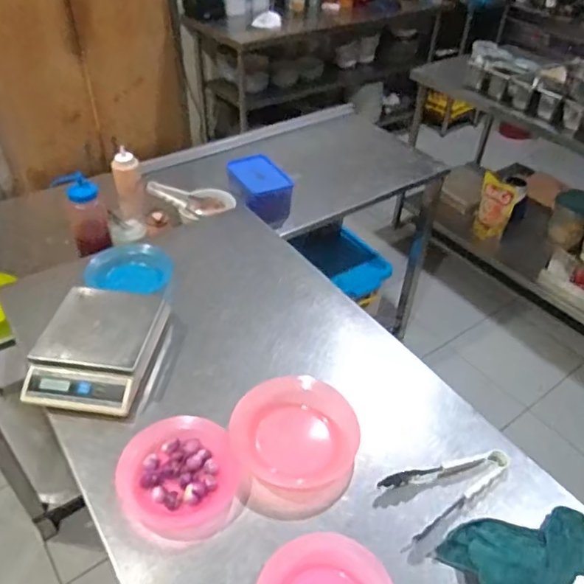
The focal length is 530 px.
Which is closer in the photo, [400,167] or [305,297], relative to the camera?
[305,297]

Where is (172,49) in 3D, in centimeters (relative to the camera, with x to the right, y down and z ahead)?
(-58.4, -118.9, 260.9)

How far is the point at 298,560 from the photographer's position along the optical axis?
68.1 cm

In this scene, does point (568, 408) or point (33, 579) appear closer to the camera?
point (33, 579)

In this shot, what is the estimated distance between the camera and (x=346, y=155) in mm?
1630

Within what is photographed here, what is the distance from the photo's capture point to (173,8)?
8.196 ft

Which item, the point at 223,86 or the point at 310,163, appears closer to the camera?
the point at 310,163

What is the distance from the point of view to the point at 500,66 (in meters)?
1.981

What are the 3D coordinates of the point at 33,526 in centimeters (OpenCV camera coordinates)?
(-71.4, 64.7, 146.8)

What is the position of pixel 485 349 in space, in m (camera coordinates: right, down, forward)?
(0.751, 0.222, 2.062)

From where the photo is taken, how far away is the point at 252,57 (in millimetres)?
2518

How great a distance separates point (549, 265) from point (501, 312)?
0.263m

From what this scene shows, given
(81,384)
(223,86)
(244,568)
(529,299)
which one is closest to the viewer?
(244,568)

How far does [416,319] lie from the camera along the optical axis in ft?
7.101

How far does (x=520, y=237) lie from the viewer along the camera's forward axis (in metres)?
2.244

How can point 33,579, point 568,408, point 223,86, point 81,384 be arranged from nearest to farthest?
point 81,384, point 33,579, point 568,408, point 223,86

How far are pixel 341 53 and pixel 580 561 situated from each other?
257.0 cm

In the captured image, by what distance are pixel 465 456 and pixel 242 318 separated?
0.462 metres

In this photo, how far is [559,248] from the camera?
7.029ft

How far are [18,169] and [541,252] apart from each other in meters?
2.428

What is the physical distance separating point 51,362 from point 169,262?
1.085 feet

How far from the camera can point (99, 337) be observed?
2.869 ft

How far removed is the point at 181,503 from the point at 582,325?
182.6 centimetres
